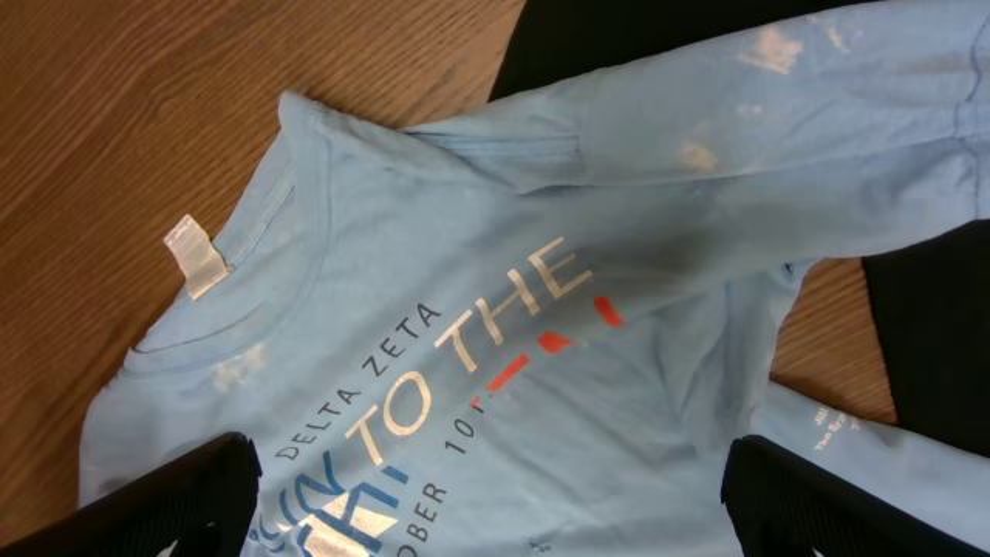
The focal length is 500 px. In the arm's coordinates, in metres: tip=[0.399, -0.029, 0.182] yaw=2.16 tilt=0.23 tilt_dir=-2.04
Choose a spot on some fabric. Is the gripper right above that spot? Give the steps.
Fabric: at (475, 342)
Going straight down, the gripper lands at: (531, 261)
Offset right in the image ≈ -0.031 m
Offset up in the image ≈ -0.046 m
Image right, in the arm's axes = (cos(yaw), sin(yaw)) = (cos(2.16), sin(2.16)) = (-0.556, 0.831)
Image up, in the arm's axes = (-sin(yaw), cos(yaw)) = (-0.831, -0.556)
Move = offset right * image right + offset up * image up = -0.031 * (-0.556, 0.831) + (-0.046) * (-0.831, -0.556) = (0.055, 0.000) m
Target = tip + move = (0.399, -0.029) + (0.055, 0.000) = (0.454, -0.029) m
Length of the move = sqrt(0.055^2 + 0.000^2) = 0.055 m
Lined up (within 0.02 m)? 0.055 >= 0.02, so no
